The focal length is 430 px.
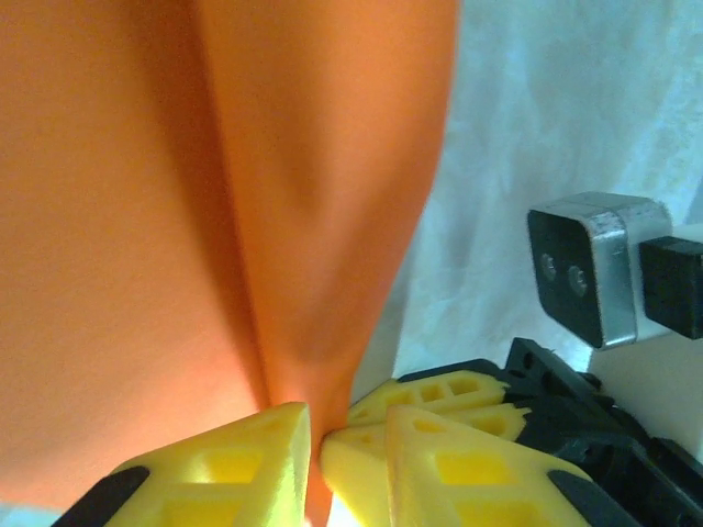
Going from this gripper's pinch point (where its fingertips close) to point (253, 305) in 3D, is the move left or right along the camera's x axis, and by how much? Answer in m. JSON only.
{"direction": "left", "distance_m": 0.024}

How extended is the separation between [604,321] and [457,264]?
6.2cm

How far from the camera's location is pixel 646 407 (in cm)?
13.2

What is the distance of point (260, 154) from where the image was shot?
0.313 ft

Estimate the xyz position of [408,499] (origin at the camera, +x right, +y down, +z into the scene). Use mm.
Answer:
(10, 36, 66)

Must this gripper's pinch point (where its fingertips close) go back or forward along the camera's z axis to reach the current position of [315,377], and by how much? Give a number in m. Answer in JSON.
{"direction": "forward", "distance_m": 0.032}

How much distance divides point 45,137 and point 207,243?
0.116 ft

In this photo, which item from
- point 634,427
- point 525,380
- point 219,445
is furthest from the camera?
point 525,380

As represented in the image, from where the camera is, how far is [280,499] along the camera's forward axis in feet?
0.199

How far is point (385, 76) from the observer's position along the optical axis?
114 mm

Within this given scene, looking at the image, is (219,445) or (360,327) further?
(360,327)

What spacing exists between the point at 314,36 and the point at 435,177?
65 mm

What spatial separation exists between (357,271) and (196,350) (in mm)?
50

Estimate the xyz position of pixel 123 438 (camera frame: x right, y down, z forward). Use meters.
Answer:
(-0.049, 0.038, 0.096)

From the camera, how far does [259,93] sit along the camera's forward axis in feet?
0.300

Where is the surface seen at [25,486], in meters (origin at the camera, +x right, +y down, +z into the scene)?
(-0.063, 0.044, 0.085)

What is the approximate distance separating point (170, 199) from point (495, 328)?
0.585ft

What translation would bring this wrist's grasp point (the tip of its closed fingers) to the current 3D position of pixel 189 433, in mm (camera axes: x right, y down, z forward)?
(-40, 7, 14)

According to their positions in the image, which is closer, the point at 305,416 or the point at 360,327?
the point at 305,416

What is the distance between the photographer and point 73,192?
7.5 cm

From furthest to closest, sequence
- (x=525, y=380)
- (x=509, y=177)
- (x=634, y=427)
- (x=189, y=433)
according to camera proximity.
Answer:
(x=509, y=177) > (x=525, y=380) > (x=634, y=427) > (x=189, y=433)

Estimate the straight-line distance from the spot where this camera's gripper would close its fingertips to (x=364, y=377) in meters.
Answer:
0.059

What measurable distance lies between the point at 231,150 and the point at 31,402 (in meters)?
0.062

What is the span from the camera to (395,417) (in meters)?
0.082

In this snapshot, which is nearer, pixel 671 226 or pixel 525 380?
pixel 671 226

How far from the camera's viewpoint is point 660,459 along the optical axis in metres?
0.120

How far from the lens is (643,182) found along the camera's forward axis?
327mm
